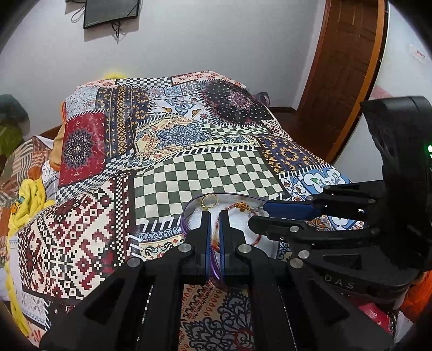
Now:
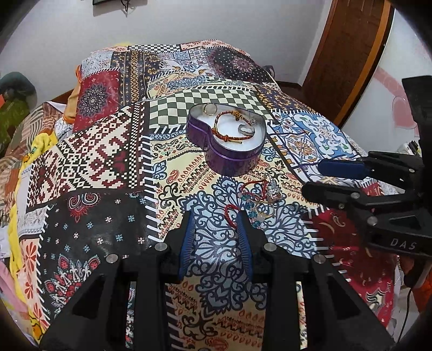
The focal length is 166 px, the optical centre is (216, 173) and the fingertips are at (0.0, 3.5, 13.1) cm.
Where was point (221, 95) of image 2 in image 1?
[220, 162]
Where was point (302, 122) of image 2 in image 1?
[313, 186]
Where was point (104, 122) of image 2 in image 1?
[83, 208]
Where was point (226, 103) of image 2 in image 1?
[227, 175]
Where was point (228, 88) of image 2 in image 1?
[228, 150]
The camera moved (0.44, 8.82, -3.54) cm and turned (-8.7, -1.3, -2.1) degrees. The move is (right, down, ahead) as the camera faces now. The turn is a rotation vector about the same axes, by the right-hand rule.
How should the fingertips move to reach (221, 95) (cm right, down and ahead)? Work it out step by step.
Same point in image 1: (220, 162)
Lens distortion: too large to triangulate
Depth by eye ≈ 27.7 cm
Right of the camera ≈ 0.9 cm
Down from the camera ≈ -14.2 cm
Offset = (right, down, depth) - fingertips = (0.9, -14.2, 27.7) - (0.0, 3.5, 13.1) = (0.9, -17.7, 14.6) cm
Between the fingers? no
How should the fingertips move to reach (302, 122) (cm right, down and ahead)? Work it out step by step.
Same point in image 1: (313, 186)
Lens distortion: too large to triangulate
Depth by eye ≈ 27.5 cm
Right of the camera ≈ 16.3 cm
Down from the camera ≈ -9.7 cm
Offset = (right, down, depth) - fingertips = (16.3, -9.7, 27.5) - (0.0, 3.5, 13.1) = (16.3, -13.2, 14.4) cm
Between the fingers? no
